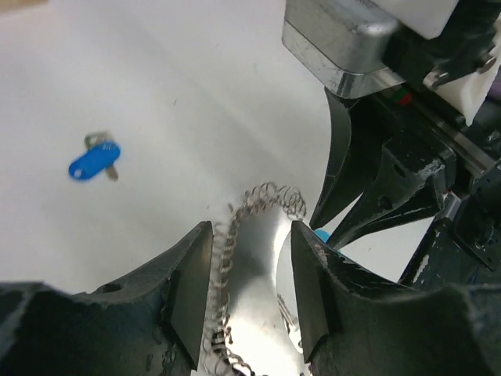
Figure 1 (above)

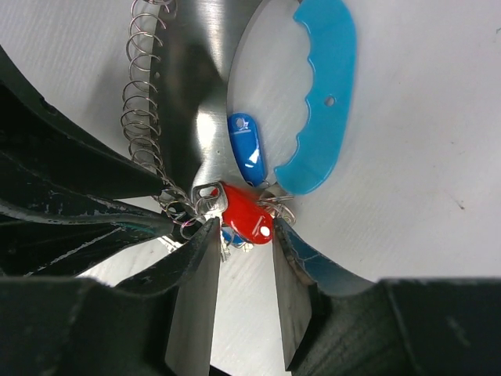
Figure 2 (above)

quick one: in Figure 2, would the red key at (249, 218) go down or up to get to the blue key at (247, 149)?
up
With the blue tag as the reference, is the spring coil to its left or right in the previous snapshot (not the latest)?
right
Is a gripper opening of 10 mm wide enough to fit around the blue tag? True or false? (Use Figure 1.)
false
